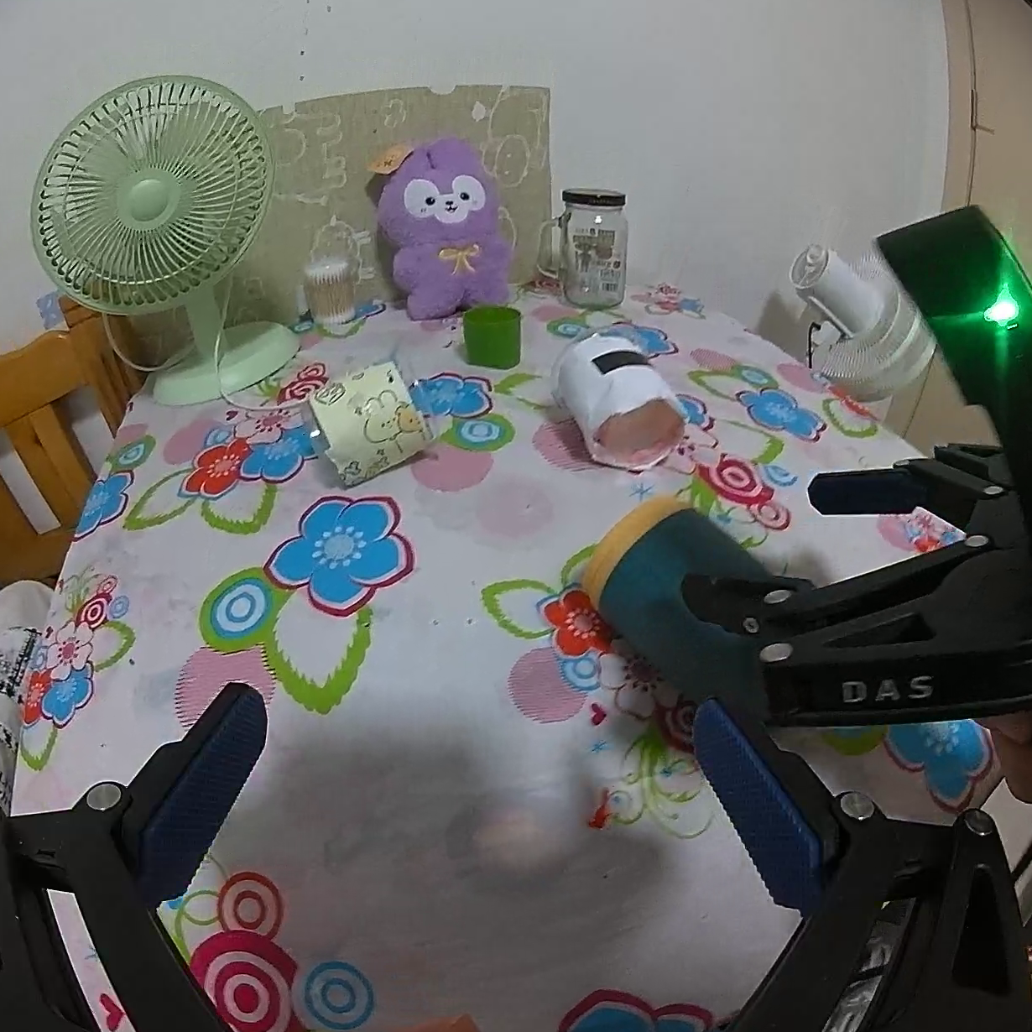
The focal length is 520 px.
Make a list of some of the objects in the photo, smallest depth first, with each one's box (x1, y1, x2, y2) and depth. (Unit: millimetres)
1. yellow cartoon tissue roll: [309, 362, 434, 487]; 298 mm
2. white paper roll: [555, 331, 684, 471]; 303 mm
3. green plastic cup: [463, 305, 521, 369]; 416 mm
4. purple plush toy: [378, 138, 512, 321]; 478 mm
5. glass jar mug: [538, 189, 628, 308]; 505 mm
6. cotton swab container: [303, 257, 358, 329]; 530 mm
7. white electric fan: [790, 244, 935, 403]; 595 mm

